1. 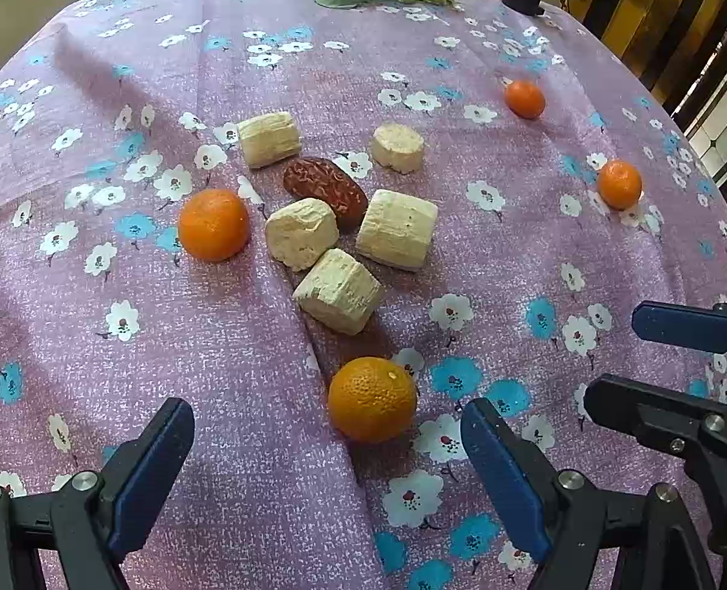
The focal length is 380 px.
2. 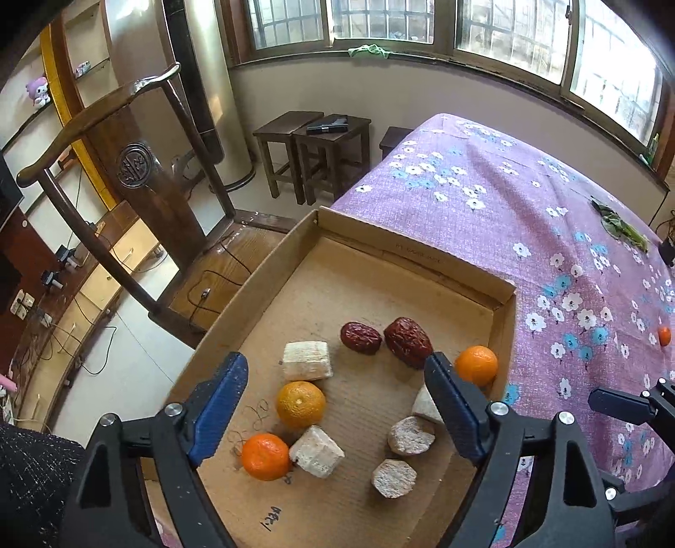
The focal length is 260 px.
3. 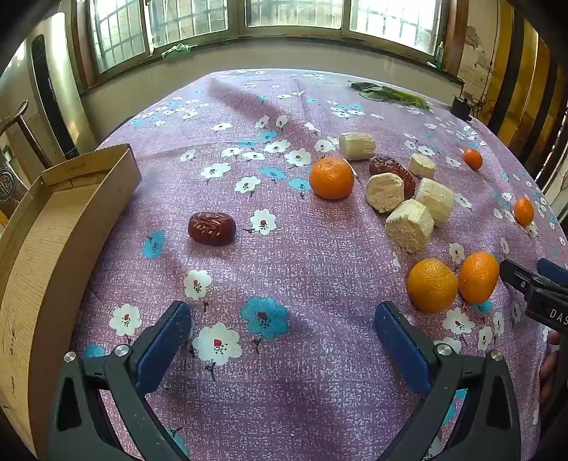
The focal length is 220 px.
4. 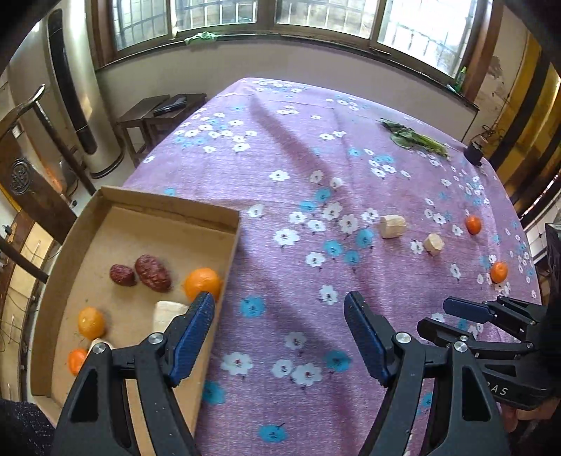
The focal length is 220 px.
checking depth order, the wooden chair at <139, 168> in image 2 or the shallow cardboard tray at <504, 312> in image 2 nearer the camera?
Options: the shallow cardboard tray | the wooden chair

the shallow cardboard tray

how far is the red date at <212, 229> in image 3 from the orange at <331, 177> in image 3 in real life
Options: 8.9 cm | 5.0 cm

8.9 cm

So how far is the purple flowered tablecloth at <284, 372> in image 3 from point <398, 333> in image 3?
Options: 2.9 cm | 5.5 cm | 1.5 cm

5.5 cm

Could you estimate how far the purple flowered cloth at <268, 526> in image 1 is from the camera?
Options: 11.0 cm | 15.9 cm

11.0 cm

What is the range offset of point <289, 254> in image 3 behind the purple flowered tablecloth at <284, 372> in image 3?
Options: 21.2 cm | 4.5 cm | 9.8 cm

4.5 cm

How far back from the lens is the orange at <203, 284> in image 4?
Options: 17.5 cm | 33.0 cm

17.5 cm

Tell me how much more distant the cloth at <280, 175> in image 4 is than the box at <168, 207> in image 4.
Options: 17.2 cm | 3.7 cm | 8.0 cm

8.0 cm

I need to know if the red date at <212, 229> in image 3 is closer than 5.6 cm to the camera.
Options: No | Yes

No

